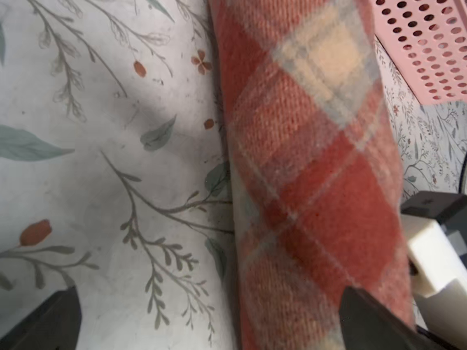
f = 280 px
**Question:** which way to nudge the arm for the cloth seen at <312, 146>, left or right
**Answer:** Right

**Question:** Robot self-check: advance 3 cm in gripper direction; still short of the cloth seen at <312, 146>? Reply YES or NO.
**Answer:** YES

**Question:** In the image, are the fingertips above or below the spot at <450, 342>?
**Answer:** Above

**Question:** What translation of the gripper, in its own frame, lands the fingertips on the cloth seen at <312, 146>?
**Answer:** Right by 4.6 cm, up by 3.4 cm, forward by 4.4 cm

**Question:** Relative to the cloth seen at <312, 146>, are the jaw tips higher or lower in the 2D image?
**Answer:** Lower

